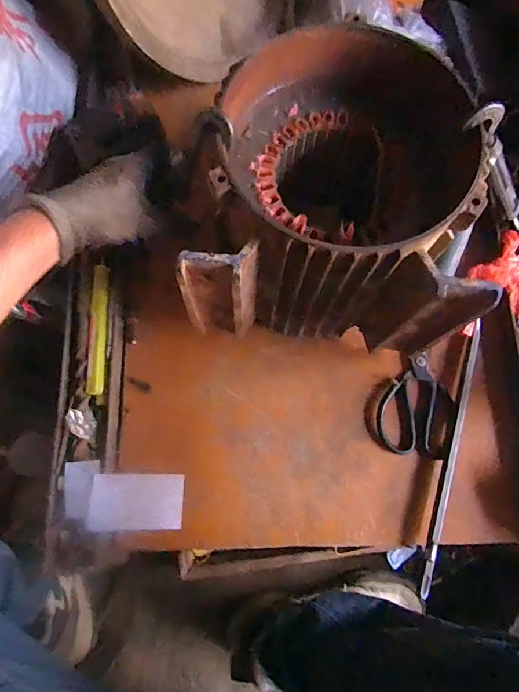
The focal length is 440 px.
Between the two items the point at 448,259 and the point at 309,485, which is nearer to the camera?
the point at 309,485

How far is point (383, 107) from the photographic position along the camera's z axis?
0.44 meters

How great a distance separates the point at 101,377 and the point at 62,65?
446 millimetres

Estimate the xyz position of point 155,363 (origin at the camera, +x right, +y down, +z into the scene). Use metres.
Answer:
(-0.133, 0.022, 0.557)

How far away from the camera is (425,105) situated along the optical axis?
1.398 ft

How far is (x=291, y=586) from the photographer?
625mm

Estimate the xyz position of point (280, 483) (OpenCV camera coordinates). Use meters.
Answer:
(0.025, 0.164, 0.518)

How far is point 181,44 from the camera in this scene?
0.57 metres

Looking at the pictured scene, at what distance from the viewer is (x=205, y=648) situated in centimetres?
64.1

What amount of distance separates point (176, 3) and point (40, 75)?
0.20 m

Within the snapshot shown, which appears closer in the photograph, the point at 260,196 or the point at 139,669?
the point at 260,196

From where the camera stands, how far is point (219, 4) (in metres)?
0.58

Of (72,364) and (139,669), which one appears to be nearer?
(72,364)

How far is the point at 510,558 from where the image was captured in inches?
24.54

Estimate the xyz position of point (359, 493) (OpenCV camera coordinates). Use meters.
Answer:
(0.118, 0.174, 0.514)

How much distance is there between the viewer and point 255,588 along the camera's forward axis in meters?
0.63

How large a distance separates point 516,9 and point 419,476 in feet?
2.16

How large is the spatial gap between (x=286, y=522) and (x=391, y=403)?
0.628 ft

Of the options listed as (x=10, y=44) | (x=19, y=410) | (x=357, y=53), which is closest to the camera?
(x=357, y=53)

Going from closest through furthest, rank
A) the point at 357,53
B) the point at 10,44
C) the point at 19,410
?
the point at 357,53 → the point at 10,44 → the point at 19,410

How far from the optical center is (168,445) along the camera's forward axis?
53.9 cm

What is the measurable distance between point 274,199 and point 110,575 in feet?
1.94

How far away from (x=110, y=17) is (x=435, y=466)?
2.162 feet
